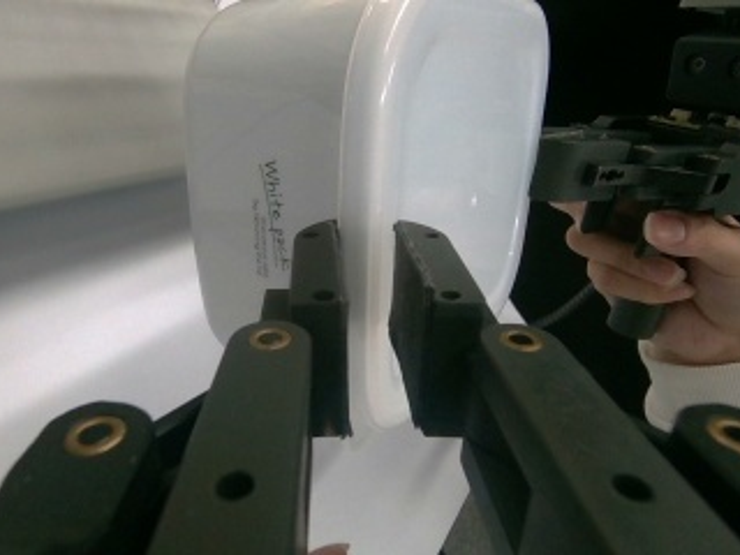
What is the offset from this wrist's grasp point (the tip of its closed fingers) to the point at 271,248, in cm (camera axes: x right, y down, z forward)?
(-2.6, -0.4, 4.0)

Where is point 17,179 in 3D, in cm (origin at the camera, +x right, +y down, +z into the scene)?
(-17.8, -5.0, 23.9)

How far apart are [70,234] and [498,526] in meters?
0.27

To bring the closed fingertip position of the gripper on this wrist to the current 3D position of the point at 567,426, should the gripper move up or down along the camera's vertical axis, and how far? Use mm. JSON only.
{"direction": "down", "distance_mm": 22}

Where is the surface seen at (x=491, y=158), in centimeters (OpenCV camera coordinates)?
(4.2, -4.2, 17.8)

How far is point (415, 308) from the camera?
89mm

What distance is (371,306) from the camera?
11.7 cm

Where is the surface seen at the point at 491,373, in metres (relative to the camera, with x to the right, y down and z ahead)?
(0.017, 0.013, 0.071)

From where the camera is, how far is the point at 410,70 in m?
0.11

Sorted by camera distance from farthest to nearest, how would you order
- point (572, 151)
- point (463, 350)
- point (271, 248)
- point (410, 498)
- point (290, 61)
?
point (410, 498)
point (572, 151)
point (271, 248)
point (290, 61)
point (463, 350)

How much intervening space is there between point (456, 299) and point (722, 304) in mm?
240

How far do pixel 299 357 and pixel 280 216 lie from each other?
0.08m

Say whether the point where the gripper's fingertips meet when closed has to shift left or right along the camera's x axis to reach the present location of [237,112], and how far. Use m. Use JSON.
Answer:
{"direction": "left", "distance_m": 0.034}

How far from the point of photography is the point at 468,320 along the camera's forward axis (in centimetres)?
8.1

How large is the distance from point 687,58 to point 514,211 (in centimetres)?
13.3

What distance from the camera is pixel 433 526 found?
0.36m

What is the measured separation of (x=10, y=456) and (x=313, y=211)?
17.7 cm

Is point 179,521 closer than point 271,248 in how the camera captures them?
Yes

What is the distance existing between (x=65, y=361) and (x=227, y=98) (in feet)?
0.55

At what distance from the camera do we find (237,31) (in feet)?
0.45

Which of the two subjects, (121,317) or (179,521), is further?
(121,317)

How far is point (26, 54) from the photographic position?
0.27 m

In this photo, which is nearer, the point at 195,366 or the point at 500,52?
the point at 500,52

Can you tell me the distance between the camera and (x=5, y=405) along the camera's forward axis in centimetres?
20.5

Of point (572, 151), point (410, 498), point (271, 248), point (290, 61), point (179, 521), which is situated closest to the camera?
point (179, 521)

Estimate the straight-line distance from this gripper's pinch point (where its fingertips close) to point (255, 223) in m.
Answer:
0.05

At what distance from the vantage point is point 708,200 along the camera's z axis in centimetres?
20.7
